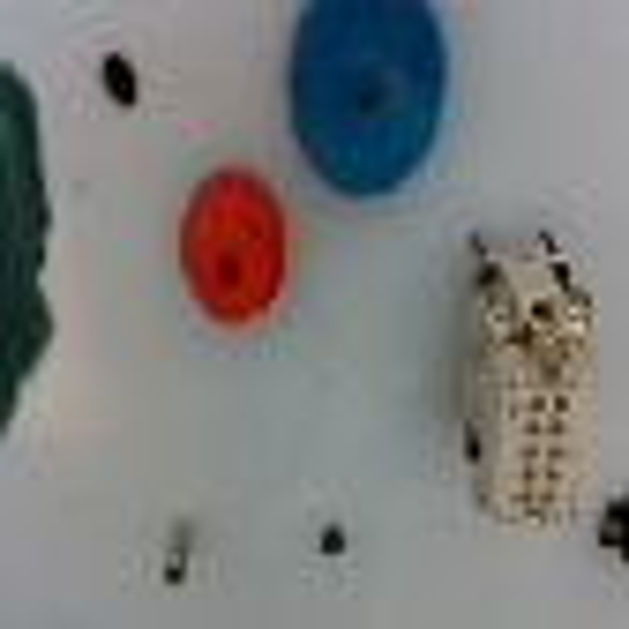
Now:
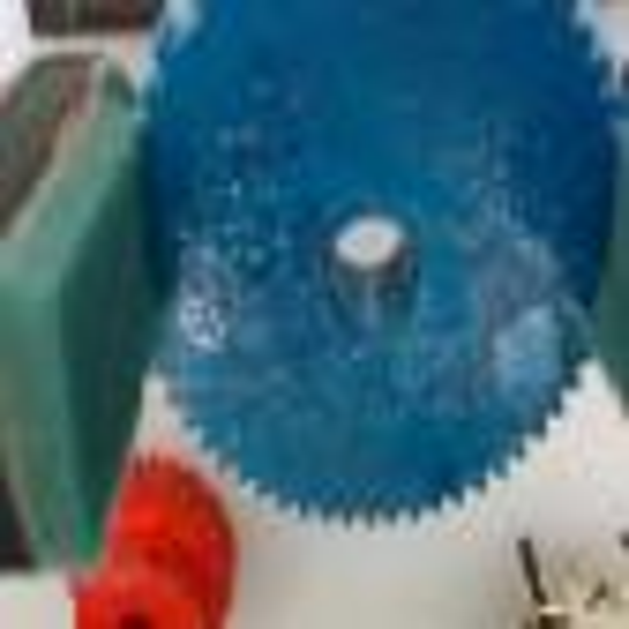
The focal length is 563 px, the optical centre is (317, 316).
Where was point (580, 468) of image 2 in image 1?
out of view
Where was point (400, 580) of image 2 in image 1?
out of view
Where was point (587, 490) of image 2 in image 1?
out of view
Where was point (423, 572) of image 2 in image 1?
out of view
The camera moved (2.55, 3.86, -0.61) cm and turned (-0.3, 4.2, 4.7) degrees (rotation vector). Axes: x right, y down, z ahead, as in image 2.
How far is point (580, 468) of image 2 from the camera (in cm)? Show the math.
Same point in image 1: out of view, so can't triangulate
Estimated depth ≈ 37.2 cm
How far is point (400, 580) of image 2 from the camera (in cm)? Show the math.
Same point in image 1: out of view, so can't triangulate
Estimated depth ≈ 38.9 cm
